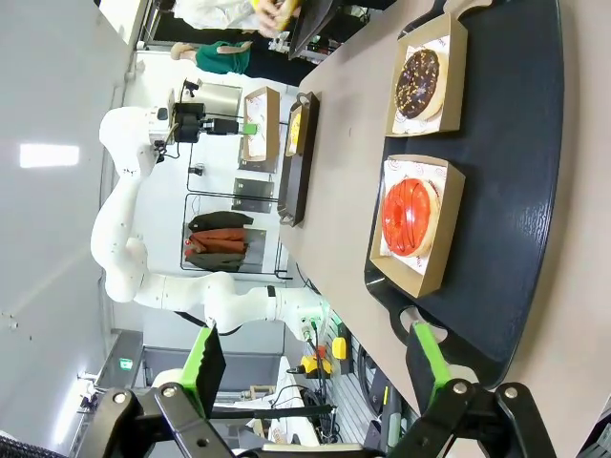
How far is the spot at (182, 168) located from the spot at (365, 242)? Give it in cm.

410.9

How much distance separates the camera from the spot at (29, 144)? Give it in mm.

1910

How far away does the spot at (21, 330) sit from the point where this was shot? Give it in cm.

193.5

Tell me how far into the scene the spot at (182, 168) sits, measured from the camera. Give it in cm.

421.1

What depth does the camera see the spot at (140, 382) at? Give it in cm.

415.1

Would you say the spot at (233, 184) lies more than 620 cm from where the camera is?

no

